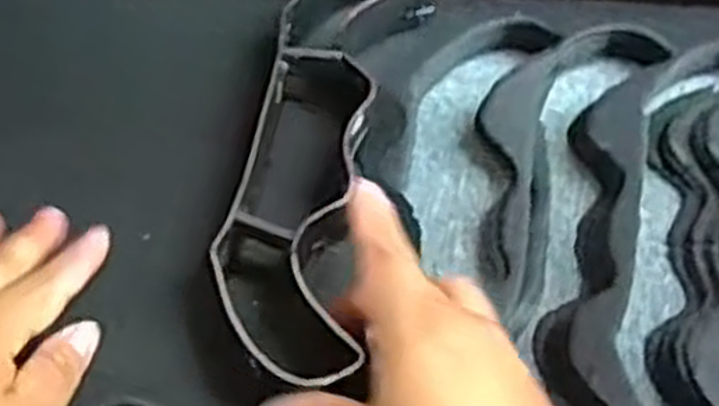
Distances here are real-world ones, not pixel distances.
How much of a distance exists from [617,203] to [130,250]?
0.225 m

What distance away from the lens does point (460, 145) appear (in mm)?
525

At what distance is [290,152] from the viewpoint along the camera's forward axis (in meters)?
0.492

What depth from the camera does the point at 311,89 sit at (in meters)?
0.507

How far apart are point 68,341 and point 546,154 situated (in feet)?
0.809

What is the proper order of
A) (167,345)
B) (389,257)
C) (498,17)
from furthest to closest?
(498,17), (167,345), (389,257)

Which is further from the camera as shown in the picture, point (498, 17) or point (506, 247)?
point (498, 17)

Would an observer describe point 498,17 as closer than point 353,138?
No

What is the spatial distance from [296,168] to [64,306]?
0.134 metres

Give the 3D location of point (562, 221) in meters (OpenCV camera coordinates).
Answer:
(0.098, 0.009, 0.500)

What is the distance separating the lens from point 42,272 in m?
0.415

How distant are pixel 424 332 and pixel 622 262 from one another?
0.457 ft

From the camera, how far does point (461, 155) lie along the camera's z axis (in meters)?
0.521

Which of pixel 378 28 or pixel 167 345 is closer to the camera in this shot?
pixel 167 345

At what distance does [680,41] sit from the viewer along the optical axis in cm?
52.6

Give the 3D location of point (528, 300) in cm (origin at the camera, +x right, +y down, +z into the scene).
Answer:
(7.7, 4.4, 46.9)

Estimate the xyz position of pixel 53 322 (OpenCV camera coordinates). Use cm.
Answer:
(-12.4, 4.9, 41.3)

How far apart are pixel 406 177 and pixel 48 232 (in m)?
0.172

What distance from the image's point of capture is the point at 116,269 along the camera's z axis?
0.452m

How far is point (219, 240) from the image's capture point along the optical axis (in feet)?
1.419

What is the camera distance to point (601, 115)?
505mm

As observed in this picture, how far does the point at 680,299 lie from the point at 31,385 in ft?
0.948

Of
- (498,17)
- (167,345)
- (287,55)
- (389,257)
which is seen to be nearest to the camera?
(389,257)
